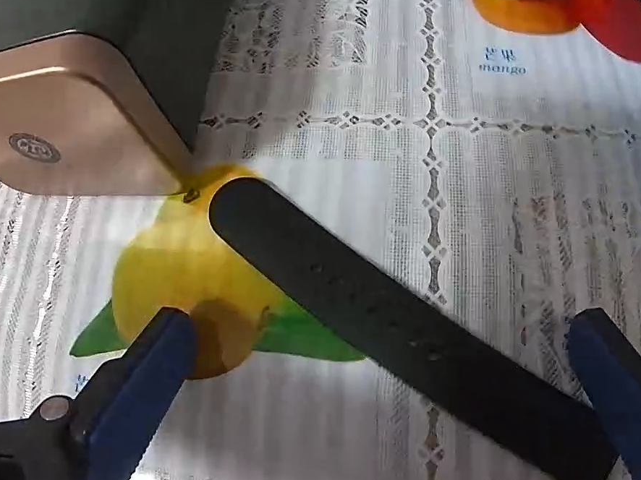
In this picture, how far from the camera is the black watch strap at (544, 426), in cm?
9.8 cm or so.
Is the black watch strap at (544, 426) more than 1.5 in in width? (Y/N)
N.
